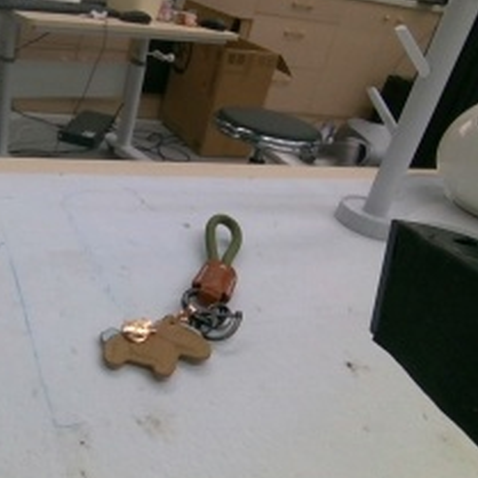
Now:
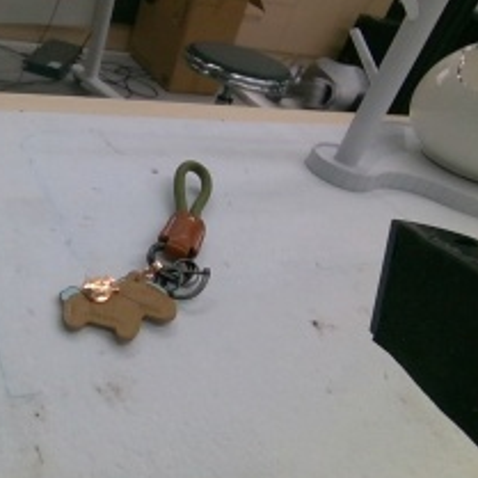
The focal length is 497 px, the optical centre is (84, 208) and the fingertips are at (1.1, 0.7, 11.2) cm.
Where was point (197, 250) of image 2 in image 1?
[229, 295]
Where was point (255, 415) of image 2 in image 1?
[291, 449]
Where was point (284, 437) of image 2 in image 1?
[322, 471]
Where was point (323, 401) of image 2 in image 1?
[360, 438]
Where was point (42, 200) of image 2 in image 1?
[82, 252]
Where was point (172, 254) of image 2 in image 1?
[205, 299]
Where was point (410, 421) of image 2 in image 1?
[452, 460]
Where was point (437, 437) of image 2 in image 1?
out of view
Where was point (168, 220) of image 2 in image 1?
[200, 269]
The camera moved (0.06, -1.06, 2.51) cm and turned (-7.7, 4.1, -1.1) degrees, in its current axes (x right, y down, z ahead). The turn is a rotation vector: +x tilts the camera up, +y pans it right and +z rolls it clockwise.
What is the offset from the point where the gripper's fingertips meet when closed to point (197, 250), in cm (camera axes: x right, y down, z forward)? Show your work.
Same point in image 1: (229, 295)
Lens distortion: small
Without the rotation = (229, 295) rotated by (7.7, -4.1, 1.1) degrees = (188, 229)
Shift in y = 229 - 250 = -21 px
Pixels from centre = 229 - 208 = 21 px
Depth = (focal length * move down - pixels from centre * move ahead) / shift = (497 * (-1.06) - 21 * 2.51) / (-21) = (-526.82 - 52.71) / (-21) = -579.53 / (-21) = 27.6 cm
Right of the camera = (x - centre x) * depth / focal length = (197 - 84) * 27.6 / 497 = 6.3 cm
Down from the camera = (y - centre y) * depth / focal length = (250 - 208) * 27.6 / 497 = 2.3 cm
From the fingertips = (right, down, depth) - fingertips = (6.3, 2.3, 27.6) - (1.1, 0.7, 11.2) = (5.2, 1.6, 16.4) cm
Between the fingers? no
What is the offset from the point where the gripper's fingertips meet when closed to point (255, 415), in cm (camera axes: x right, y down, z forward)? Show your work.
Same point in image 1: (291, 449)
Lens distortion: small
Without the rotation = (291, 449) rotated by (7.7, -4.1, 1.1) degrees = (237, 369)
Shift in y = 369 - 415 = -46 px
Pixels from centre = 369 - 208 = 161 px
Depth = (focal length * move down - pixels from centre * move ahead) / shift = (497 * (-1.06) - 161 * 2.51) / (-46) = (-526.82 - 404.11) / (-46) = -930.93 / (-46) = 20.2 cm
Right of the camera = (x - centre x) * depth / focal length = (255 - 84) * 20.2 / 497 = 7.0 cm
Down from the camera = (y - centre y) * depth / focal length = (415 - 208) * 20.2 / 497 = 8.4 cm
From the fingertips = (right, down, depth) - fingertips = (7.0, 8.4, 20.2) - (1.1, 0.7, 11.2) = (5.9, 7.7, 9.0) cm
Between the fingers? no
